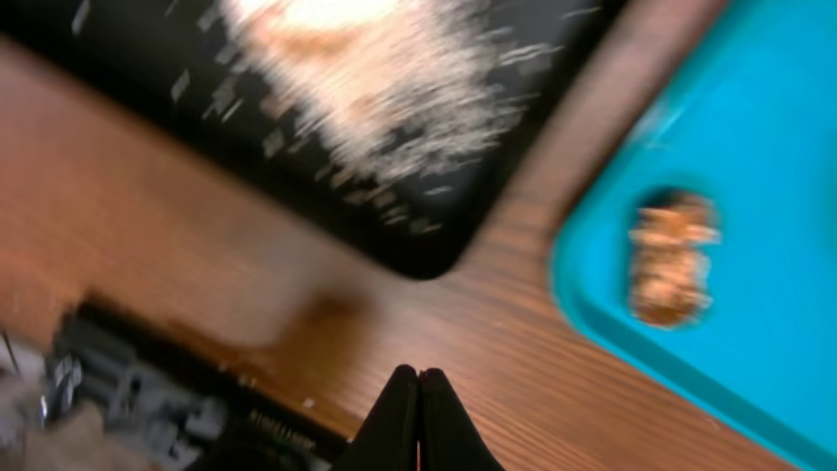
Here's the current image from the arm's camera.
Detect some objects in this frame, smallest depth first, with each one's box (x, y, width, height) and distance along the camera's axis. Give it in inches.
- blue tray: [551, 0, 286, 470]; 7.8 in
- brown food piece: [630, 194, 88, 133]; 8.1 in
- white powder pile: [221, 0, 284, 181]; 8.3 in
- black tray: [0, 0, 626, 279]; 8.5 in

